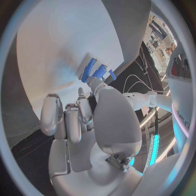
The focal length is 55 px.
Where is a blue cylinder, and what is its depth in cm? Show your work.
Position in the image: (87, 70)
Endpoints: (82, 81), (93, 58)
Span in the image = √((93 - 82)² + (81 - 58)²) = 25 px
Actual span ≈ 4.9 cm
Depth = focal length · actual span / span in the image = 55 · 4.9 / 25 = 10.8 cm
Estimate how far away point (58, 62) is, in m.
0.067
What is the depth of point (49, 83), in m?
0.082
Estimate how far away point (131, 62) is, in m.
0.495
